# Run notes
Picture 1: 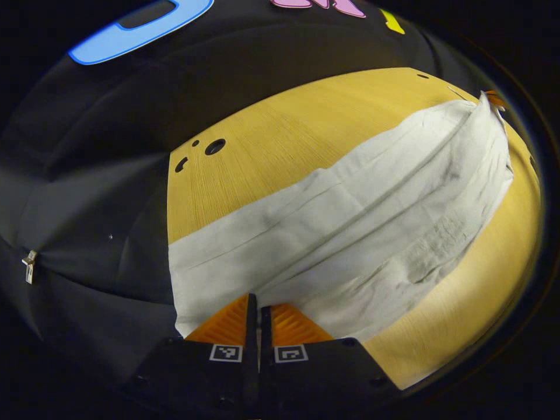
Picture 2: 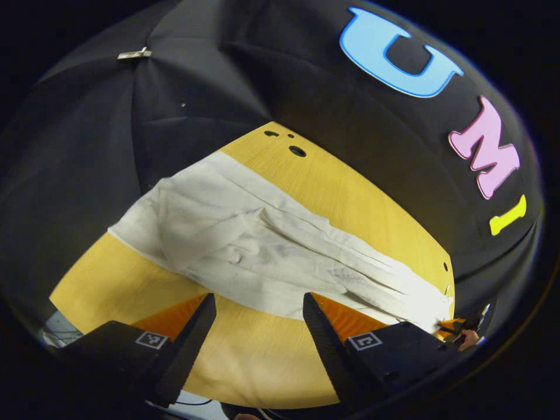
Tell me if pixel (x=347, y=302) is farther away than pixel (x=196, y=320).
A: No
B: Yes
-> B
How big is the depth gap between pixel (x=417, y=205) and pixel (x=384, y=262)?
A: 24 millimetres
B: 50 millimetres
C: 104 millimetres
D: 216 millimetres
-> D
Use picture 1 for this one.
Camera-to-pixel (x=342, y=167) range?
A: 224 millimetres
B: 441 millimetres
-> A
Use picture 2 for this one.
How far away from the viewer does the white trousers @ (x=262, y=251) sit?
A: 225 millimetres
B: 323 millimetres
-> A
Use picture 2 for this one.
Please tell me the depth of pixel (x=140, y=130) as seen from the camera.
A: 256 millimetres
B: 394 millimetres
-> B
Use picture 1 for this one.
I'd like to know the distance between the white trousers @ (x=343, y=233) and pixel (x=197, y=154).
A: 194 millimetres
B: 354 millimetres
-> B
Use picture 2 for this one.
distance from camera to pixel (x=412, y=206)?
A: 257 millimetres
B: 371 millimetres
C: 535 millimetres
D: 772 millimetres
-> C
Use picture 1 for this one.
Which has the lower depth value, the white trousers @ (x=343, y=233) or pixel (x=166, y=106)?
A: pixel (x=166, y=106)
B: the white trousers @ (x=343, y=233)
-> B
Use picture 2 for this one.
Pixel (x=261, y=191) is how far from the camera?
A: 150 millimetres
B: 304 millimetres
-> B
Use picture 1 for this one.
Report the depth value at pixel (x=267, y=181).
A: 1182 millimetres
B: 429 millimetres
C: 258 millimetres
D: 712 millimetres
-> C
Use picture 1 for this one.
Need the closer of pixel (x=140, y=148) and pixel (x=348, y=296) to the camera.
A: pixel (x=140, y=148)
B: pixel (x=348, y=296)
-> B
